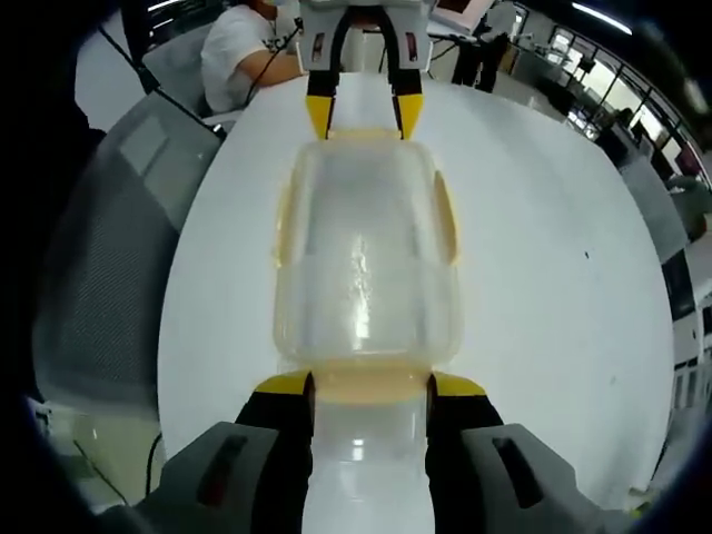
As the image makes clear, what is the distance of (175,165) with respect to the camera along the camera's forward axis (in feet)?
0.79

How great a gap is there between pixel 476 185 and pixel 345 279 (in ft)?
0.74

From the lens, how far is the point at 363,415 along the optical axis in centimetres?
17.4

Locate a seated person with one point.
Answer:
(250, 46)

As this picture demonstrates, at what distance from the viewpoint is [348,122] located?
1.060 feet

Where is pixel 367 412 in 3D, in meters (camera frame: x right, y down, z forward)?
(0.002, 0.120, 0.176)

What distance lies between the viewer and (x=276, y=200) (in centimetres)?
25.6

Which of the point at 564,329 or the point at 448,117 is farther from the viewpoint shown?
the point at 448,117

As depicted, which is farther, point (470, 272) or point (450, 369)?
point (470, 272)

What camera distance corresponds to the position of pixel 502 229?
9.99 inches

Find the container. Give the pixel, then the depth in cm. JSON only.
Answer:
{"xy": [366, 268], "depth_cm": 19.5}

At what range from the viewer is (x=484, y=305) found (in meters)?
0.22

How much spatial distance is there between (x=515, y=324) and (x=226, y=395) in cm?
29.8

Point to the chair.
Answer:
(101, 268)

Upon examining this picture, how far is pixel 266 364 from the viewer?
18.8cm

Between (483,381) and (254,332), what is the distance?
0.22m

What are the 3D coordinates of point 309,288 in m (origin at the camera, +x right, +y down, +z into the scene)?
(-0.044, 0.014, 0.185)

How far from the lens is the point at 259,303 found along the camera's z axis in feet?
0.69

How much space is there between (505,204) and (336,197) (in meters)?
0.23

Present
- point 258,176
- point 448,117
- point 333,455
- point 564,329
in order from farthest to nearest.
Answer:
point 448,117 > point 258,176 > point 564,329 > point 333,455
